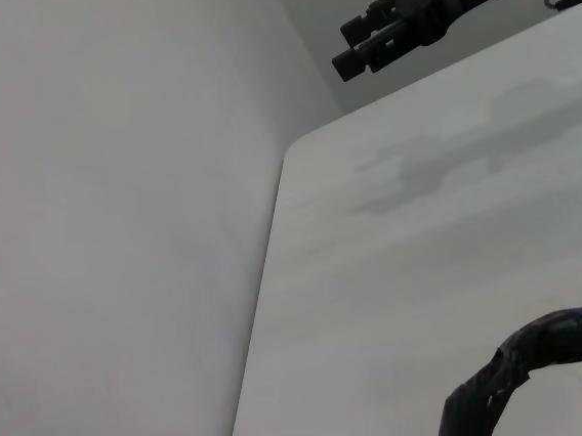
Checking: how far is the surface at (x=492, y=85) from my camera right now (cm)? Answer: About 63 cm from the camera.
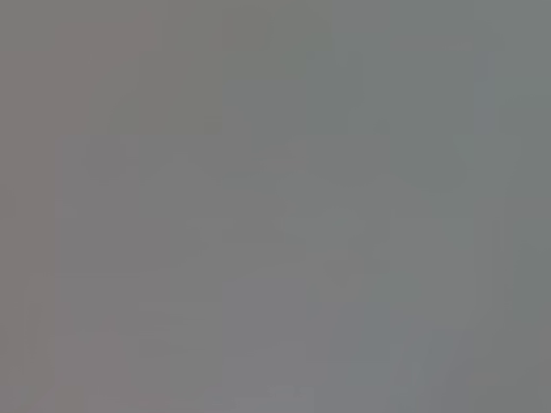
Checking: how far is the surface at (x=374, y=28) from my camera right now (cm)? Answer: About 41 cm from the camera.
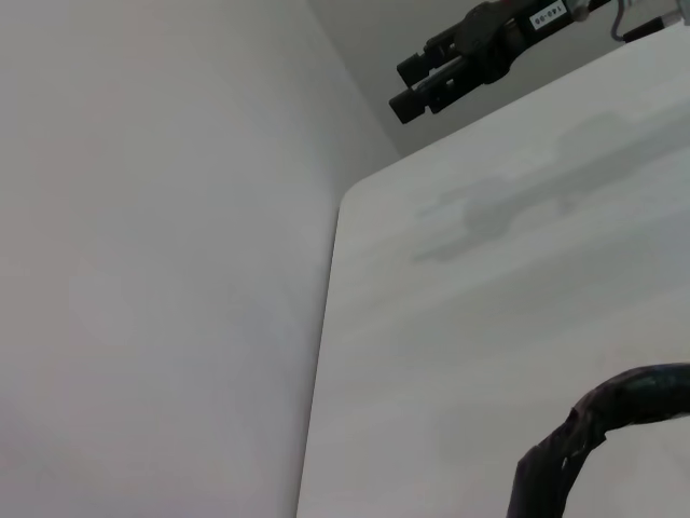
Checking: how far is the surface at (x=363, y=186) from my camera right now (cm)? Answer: About 76 cm from the camera.
